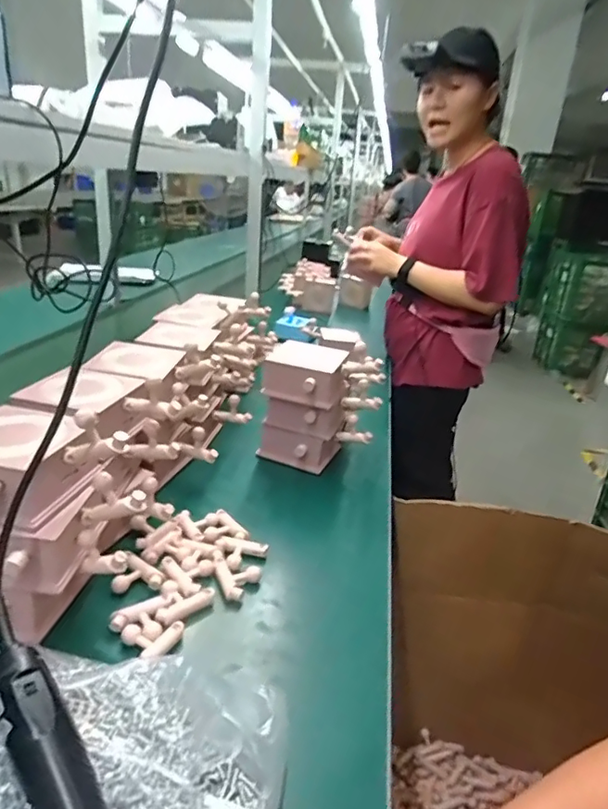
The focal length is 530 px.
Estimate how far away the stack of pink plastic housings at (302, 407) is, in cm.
81.8
